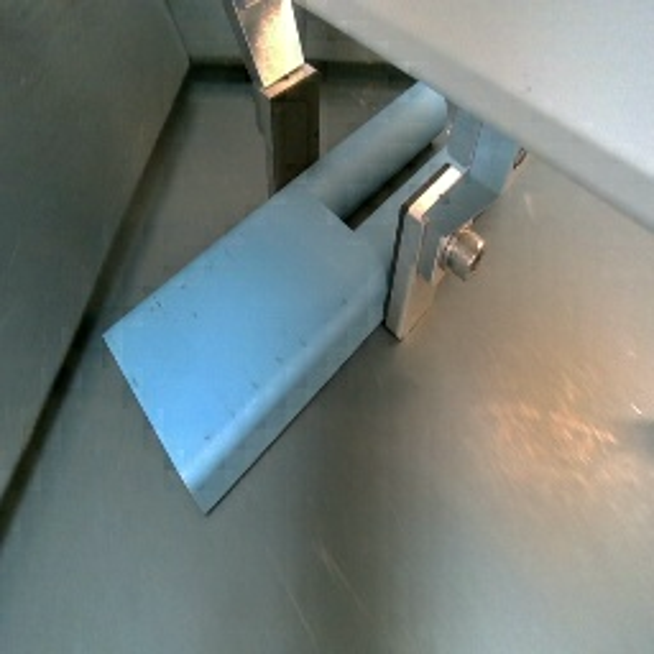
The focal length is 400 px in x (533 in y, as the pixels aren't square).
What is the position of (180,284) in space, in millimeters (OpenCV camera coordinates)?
(-47, -11, 133)

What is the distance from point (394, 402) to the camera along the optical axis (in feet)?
0.41

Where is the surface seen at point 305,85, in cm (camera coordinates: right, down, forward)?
(-0.5, -6.8, 14.8)

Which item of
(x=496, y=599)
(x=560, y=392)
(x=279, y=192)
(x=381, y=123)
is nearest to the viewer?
(x=496, y=599)

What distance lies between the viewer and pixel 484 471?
0.12 meters

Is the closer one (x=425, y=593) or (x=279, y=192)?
(x=425, y=593)

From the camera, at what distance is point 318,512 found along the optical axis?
111 mm

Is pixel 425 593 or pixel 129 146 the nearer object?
pixel 425 593

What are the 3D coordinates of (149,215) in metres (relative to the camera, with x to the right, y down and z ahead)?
(-0.071, -0.036, 0.167)

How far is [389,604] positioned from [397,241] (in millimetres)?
76

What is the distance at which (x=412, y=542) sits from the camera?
0.11 m

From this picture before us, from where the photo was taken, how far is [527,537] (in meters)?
0.11

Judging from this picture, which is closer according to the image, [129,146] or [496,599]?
[496,599]

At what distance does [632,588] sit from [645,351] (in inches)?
2.39

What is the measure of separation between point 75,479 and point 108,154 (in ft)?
0.31

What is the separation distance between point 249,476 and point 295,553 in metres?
0.02

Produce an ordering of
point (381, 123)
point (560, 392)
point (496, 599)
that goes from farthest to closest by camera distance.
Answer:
point (381, 123), point (560, 392), point (496, 599)

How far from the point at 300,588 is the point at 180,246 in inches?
4.18

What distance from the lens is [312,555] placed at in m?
0.11

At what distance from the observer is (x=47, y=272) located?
130mm

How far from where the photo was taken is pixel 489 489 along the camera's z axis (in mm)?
112

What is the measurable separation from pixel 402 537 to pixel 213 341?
0.229 feet

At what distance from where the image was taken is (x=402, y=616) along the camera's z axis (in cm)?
9.9
